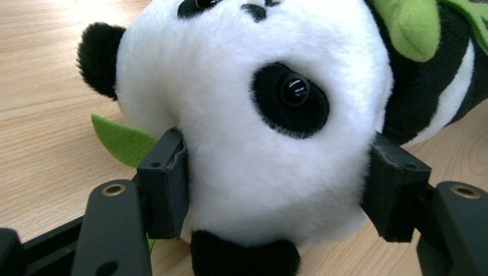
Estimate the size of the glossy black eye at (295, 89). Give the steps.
Physical span ≈ 1.1 cm
Edges: (295, 74), (295, 106)
Span in pixels = 106 − 74 = 32 px
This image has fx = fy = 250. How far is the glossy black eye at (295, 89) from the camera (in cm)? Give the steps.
Depth = focal length × physical span / span in pixels = 250 × 1.1 / 32 = 8.6 cm
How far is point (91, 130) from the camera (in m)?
0.147
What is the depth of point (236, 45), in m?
0.083
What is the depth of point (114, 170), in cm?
13.7
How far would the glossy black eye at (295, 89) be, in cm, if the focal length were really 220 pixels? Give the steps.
Depth = focal length × physical span / span in pixels = 220 × 1.1 / 32 = 7.6 cm
